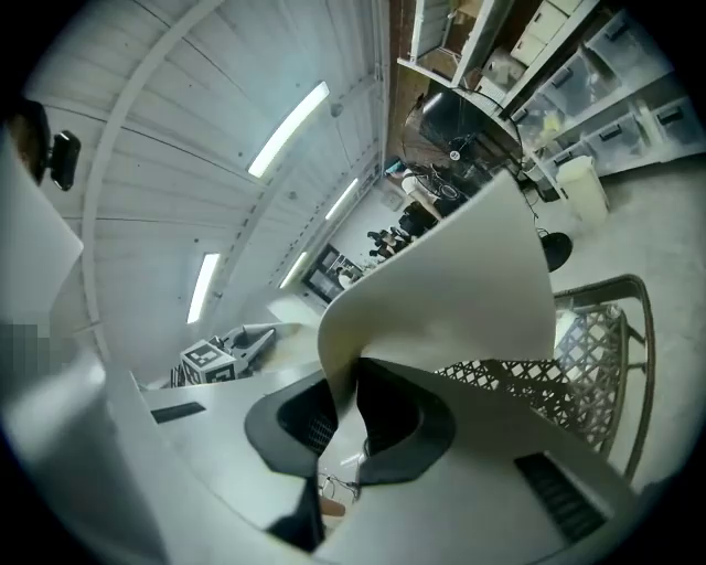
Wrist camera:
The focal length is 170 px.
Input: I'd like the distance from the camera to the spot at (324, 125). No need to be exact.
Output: Roughly 6ft
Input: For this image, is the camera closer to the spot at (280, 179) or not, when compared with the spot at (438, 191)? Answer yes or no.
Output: No
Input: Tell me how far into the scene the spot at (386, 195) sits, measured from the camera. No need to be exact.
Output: Roughly 16ft
